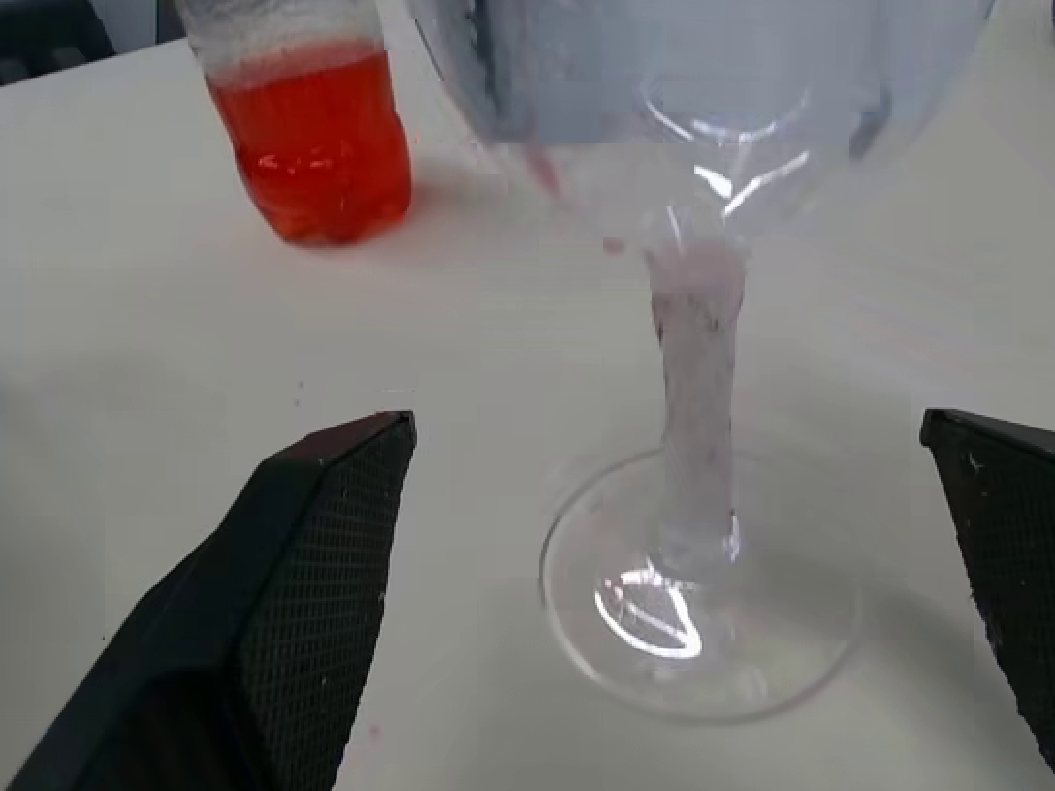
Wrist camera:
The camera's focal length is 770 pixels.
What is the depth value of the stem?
12.8 cm
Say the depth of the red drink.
28.6 cm
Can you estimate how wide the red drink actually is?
6.4 cm
